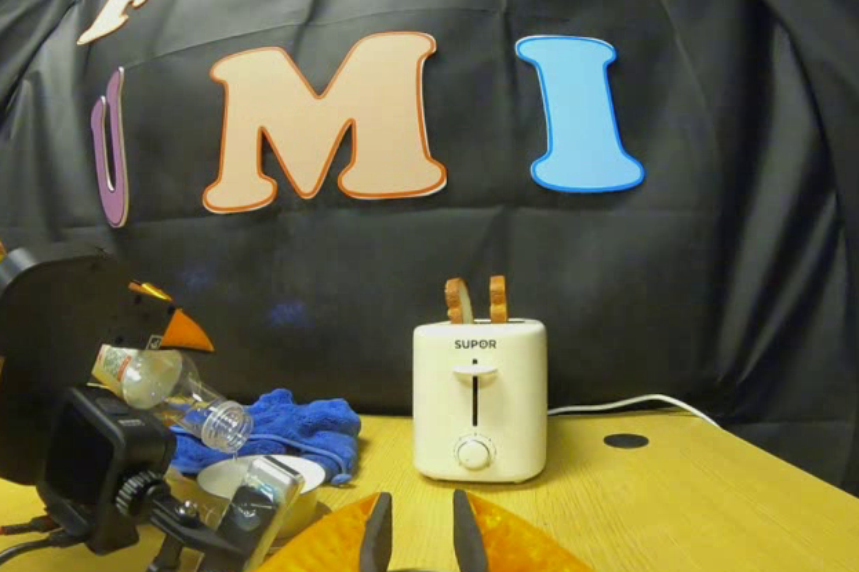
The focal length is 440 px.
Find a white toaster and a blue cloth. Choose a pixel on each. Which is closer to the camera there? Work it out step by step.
White toaster: at (477, 360), depth ≈ 38.0 cm
Blue cloth: at (299, 429), depth ≈ 42.0 cm
Comparison: 38.0 < 42.0
Closer to the camera: white toaster
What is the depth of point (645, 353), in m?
0.58
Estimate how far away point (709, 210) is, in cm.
53.5
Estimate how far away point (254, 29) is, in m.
0.61
